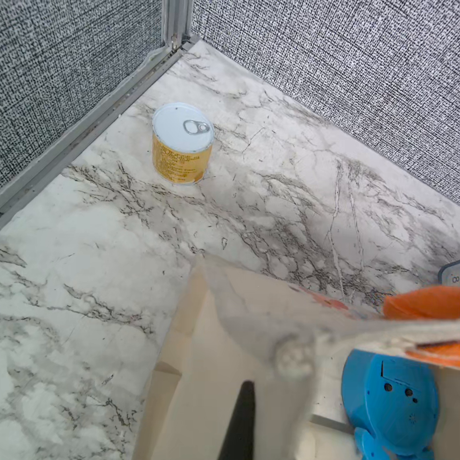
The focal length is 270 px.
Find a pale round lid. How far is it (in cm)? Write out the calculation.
Pixel: (183, 128)
Opposite edges: (153, 127), (213, 127)
Apparent span = 213 - 153 = 60 px
True span ≈ 7.3 cm
Distance from the camera = focal length × true span / apparent span = 270 × 7.3 / 60 = 32.9 cm
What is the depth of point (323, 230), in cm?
41.2
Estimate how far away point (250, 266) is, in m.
0.346
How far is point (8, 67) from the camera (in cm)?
28.0
